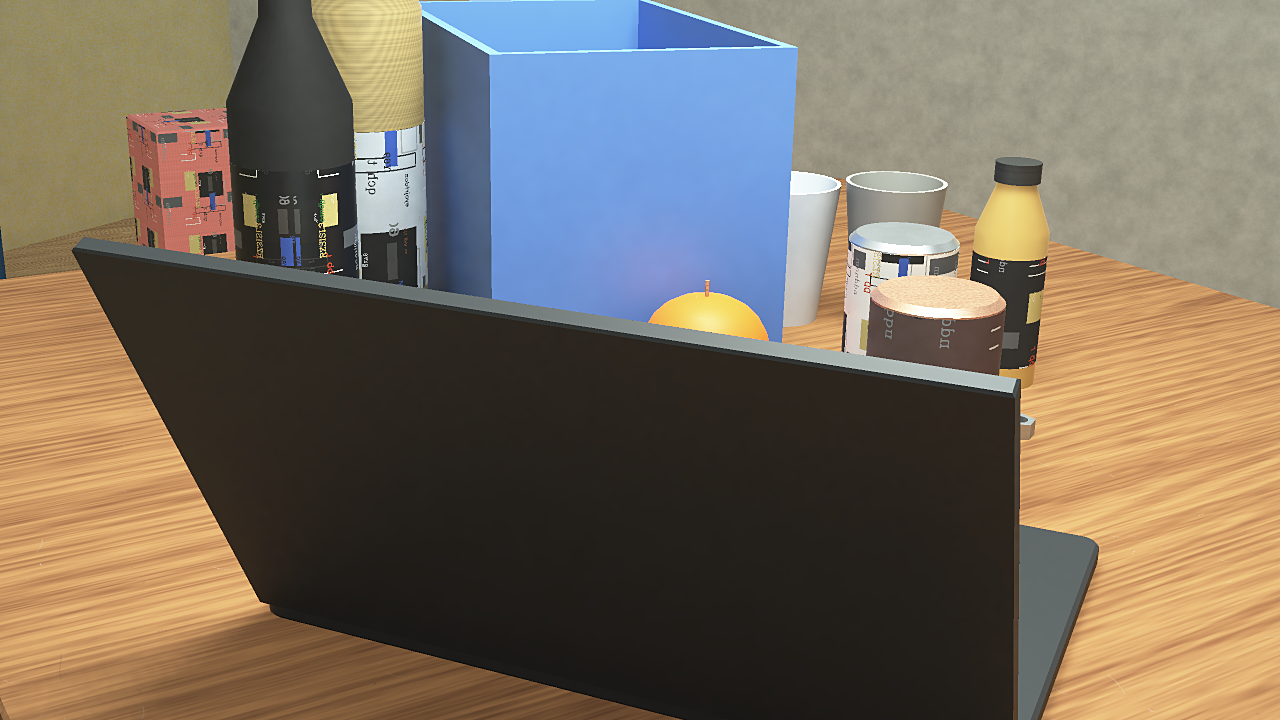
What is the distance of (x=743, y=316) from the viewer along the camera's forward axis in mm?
945

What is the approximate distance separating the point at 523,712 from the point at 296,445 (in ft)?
0.481

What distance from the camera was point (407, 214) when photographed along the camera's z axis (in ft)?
3.464

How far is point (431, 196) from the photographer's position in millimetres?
1124

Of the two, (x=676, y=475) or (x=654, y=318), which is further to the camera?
(x=654, y=318)

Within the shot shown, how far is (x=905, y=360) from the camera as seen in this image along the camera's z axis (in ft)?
2.740

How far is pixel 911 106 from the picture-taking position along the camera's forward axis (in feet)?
13.863

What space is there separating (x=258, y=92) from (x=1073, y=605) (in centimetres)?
54.4

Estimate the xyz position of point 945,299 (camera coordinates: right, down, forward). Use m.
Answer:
(0.166, -0.033, 0.840)

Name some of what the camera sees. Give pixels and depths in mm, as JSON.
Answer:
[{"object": "laptop", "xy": [606, 494], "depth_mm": 548}]

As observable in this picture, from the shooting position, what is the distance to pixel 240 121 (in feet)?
3.027

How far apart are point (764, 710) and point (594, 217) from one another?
0.433m

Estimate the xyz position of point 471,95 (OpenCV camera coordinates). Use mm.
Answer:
(-106, -166, 972)

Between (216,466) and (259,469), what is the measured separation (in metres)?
0.024

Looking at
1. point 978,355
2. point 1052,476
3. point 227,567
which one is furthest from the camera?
point 1052,476

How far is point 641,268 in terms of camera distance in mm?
992

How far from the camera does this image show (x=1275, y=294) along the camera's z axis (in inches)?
154.26

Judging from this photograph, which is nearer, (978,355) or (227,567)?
(227,567)
